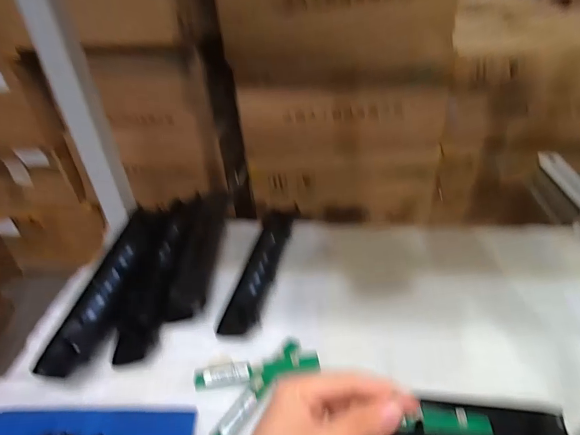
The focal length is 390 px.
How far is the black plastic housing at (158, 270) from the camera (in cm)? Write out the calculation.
Edge pixels: (179, 200), (127, 363)
True size ≈ 24.7 cm
Size in pixels = √((179 − 127)² + (363 − 200)²) = 171 px
Depth = focal length × true size ÷ size in pixels = 390 × 24.7 ÷ 171 = 56.3 cm
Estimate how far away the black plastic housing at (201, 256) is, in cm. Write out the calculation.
Edge pixels: (213, 192), (180, 321)
True size ≈ 20.3 cm
Size in pixels = √((213 − 180)² + (321 − 192)²) = 133 px
Depth = focal length × true size ÷ size in pixels = 390 × 20.3 ÷ 133 = 59.5 cm
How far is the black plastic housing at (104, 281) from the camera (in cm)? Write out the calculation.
Edge pixels: (160, 211), (52, 377)
True size ≈ 27.0 cm
Size in pixels = √((160 − 52)² + (377 − 211)²) = 198 px
Depth = focal length × true size ÷ size in pixels = 390 × 27.0 ÷ 198 = 53.2 cm
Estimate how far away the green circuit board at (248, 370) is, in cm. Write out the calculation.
Edge pixels: (193, 380), (319, 361)
True size ≈ 14.1 cm
Size in pixels = √((319 − 193)² + (380 − 361)²) = 127 px
Depth = focal length × true size ÷ size in pixels = 390 × 14.1 ÷ 127 = 43.3 cm
